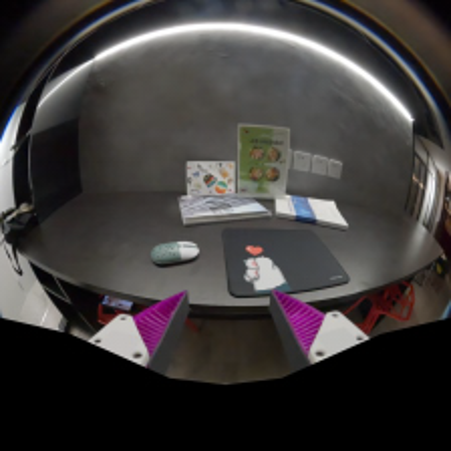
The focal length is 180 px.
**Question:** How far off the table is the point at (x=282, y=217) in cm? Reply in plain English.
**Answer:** It's 0.0 cm up.

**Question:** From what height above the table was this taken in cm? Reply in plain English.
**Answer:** It's 25.3 cm up.

